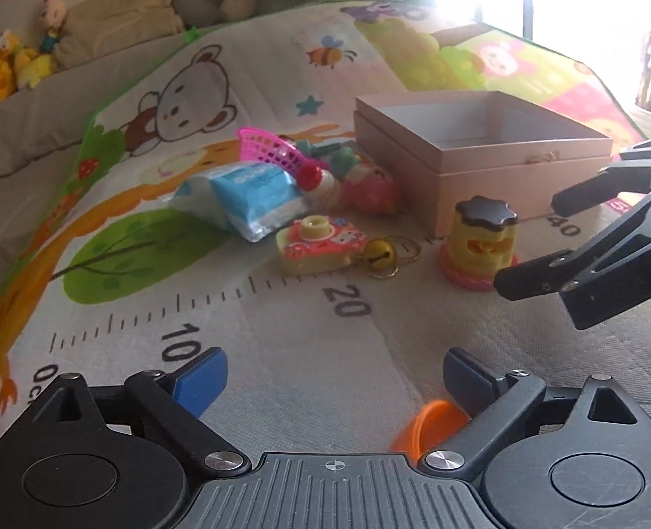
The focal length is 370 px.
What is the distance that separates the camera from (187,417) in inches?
3.00

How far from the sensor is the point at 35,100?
922 mm

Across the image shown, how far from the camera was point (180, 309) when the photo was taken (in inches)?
8.95

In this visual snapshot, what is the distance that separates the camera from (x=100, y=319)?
224 mm

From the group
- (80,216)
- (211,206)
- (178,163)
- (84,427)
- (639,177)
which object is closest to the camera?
(84,427)

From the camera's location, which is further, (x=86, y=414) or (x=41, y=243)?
(x=41, y=243)

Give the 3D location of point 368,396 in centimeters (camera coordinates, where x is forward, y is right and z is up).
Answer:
(16.9, 2.0, -6.2)

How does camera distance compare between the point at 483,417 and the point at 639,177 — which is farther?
the point at 639,177

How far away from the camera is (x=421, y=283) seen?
9.18 inches

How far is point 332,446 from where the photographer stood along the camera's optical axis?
0.149 metres

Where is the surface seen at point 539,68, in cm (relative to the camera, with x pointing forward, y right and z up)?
(51.2, 37.3, 34.2)

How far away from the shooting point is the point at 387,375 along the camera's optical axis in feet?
0.586

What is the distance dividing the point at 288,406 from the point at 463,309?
0.377ft

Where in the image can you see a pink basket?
[270, 155]

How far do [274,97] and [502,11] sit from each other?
2.959m

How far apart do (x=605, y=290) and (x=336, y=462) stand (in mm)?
114

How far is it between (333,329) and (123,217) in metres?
0.271

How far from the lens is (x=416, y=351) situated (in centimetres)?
18.9

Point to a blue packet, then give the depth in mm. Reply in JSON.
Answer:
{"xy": [245, 193], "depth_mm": 265}

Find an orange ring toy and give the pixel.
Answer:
(425, 428)
